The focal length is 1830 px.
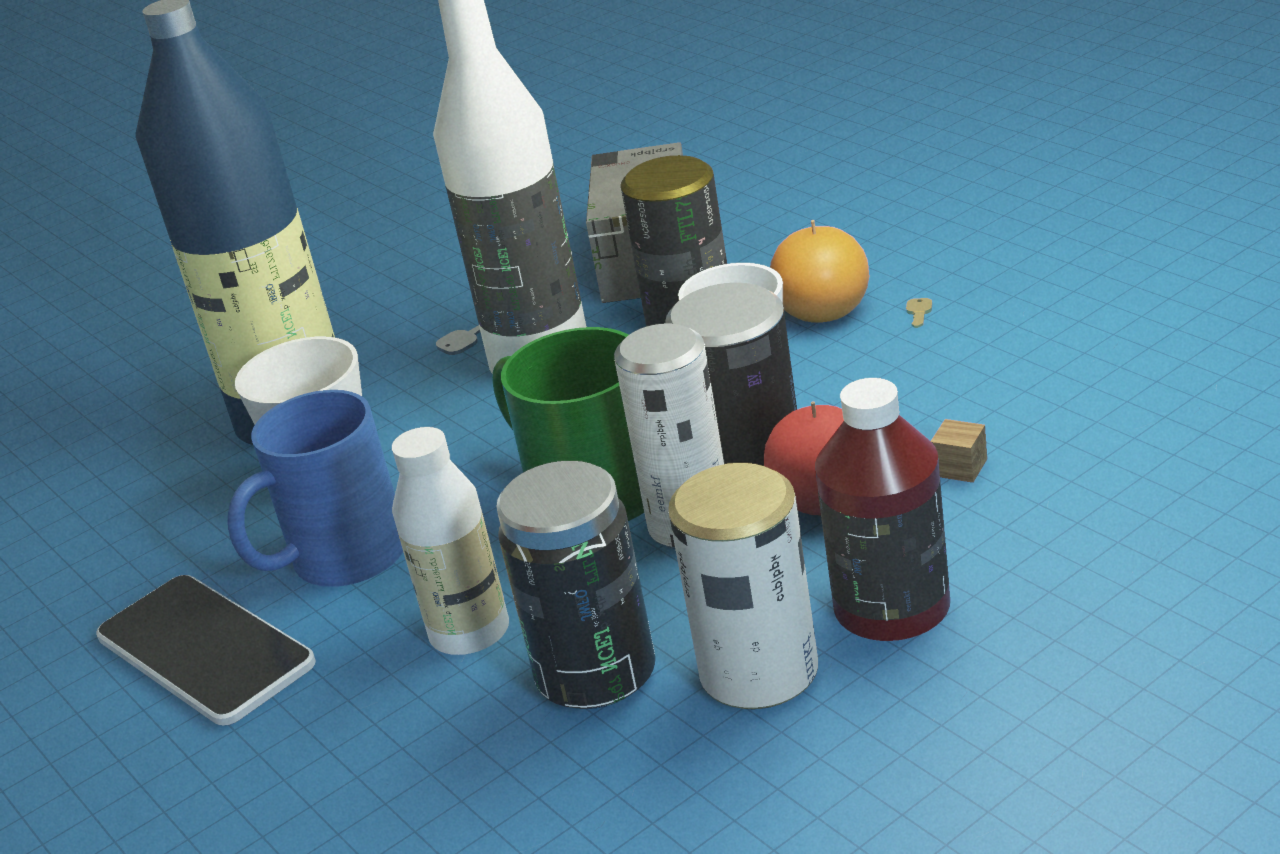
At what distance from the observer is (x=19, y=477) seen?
4.318 ft

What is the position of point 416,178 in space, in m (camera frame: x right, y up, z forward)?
(-0.201, 0.224, 1.645)

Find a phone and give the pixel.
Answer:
(206, 649)

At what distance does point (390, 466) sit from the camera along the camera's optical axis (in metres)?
1.249

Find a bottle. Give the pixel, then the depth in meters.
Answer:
[446, 546], 1.024 meters

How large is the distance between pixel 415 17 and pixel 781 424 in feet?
3.474

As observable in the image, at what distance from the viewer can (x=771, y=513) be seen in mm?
925

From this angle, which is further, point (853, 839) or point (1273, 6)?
point (1273, 6)

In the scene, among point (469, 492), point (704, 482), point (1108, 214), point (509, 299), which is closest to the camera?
point (704, 482)

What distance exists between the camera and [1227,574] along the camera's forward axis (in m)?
1.017

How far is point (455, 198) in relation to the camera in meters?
1.246

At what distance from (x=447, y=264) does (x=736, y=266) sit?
1.117 feet

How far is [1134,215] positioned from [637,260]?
38.4cm

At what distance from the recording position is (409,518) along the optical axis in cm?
101.8

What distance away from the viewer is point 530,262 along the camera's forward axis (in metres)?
1.260

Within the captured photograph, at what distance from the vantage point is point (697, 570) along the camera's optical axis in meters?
0.940

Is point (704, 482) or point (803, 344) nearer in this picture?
point (704, 482)

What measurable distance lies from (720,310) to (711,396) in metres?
0.078

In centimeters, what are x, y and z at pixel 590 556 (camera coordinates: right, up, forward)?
(-2.6, -6.7, 94.8)
